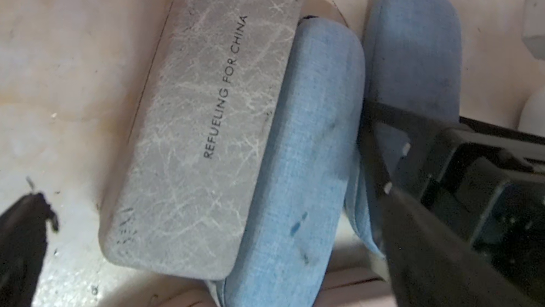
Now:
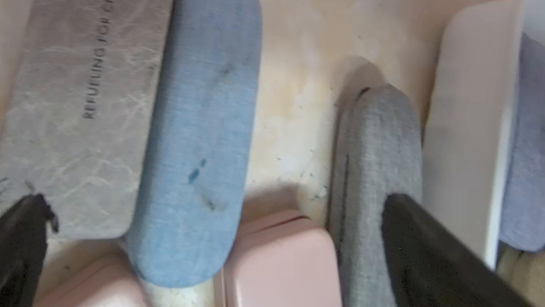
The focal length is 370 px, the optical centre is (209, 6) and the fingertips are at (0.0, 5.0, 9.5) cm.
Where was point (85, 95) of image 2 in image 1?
[207, 134]
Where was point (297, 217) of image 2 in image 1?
[373, 278]
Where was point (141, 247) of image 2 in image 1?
[238, 292]
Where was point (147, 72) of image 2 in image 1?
[263, 118]
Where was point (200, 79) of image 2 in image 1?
[310, 131]
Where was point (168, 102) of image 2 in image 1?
[278, 150]
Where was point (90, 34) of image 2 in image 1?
[217, 73]
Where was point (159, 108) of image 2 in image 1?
[269, 155]
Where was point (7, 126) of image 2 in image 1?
[136, 156]
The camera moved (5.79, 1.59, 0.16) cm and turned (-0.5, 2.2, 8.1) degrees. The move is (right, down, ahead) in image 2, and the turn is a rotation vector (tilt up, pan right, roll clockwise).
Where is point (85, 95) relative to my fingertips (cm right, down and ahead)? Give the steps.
Match in image 1: (207, 134)
Lens distortion: small
Without the rotation = (207, 134) rotated by (0.5, -2.2, -8.1) degrees = (211, 130)
Shift in x = 211 - 85 = 126 px
Pixels from centre = 211 - 209 = 2 px
Depth = (focal length * move right - pixels from centre * move ahead) / shift = (370 * 5.79 - 2 * 0.16) / 126 = (2142.3 - 0.32) / 126 = 2141.98 / 126 = 17.0 cm
Right of the camera ≈ -5.7 cm
Down from the camera ≈ 3.8 cm
From the fingertips = (right, down, depth) - fingertips = (-5.7, 3.8, 17.0) - (0.0, 5.0, 9.5) = (-5.7, -1.2, 7.5) cm
If I closed now, would that point be between the fingertips? no
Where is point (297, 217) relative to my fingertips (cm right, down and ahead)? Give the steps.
Match in image 1: (373, 278)
Lens distortion: small
Without the rotation = (373, 278) rotated by (0.5, -2.2, -8.1) degrees = (391, 244)
Shift in x = 391 - 297 = 94 px
Pixels from centre = 391 - 209 = 182 px
Depth = (focal length * move right - pixels from centre * move ahead) / shift = (370 * 5.79 - 182 * 0.16) / 94 = (2142.3 - 29.12) / 94 = 2113.18 / 94 = 22.5 cm
Right of the camera ≈ 5.3 cm
Down from the camera ≈ 12.1 cm
From the fingertips = (right, down, depth) - fingertips = (5.3, 12.1, 22.5) - (0.0, 5.0, 9.5) = (5.3, 7.1, 13.0) cm
If I closed now, would that point be between the fingertips? no
